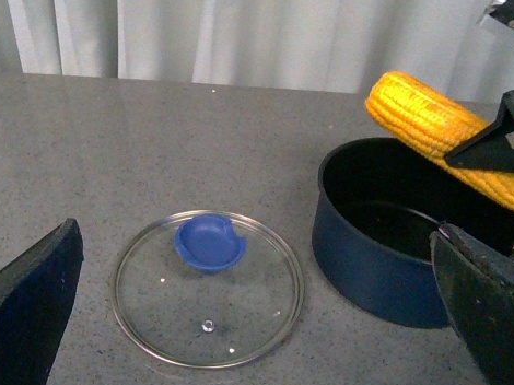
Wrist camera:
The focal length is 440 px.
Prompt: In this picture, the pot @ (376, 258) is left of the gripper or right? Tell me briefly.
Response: To line up with the pot @ (376, 258), the gripper must shift right.

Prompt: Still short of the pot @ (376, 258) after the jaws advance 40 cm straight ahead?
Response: no

